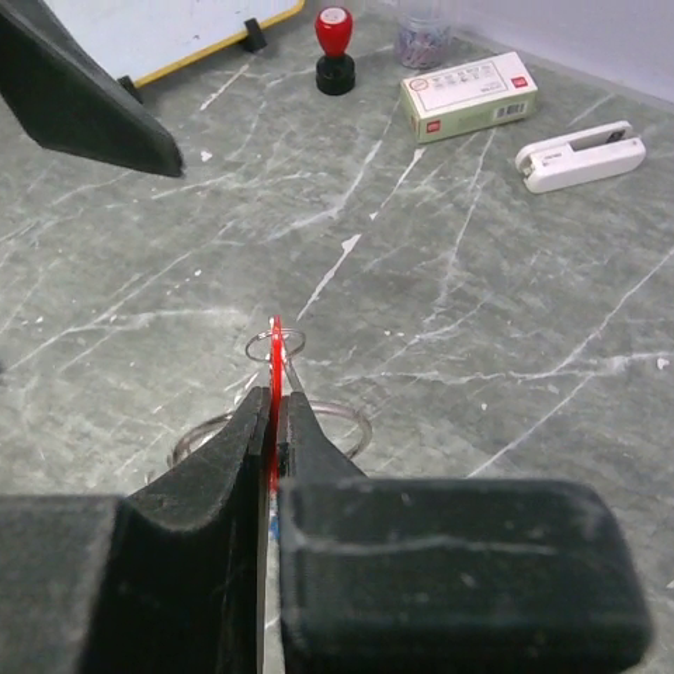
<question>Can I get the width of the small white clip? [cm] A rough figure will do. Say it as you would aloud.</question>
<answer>four centimetres</answer>
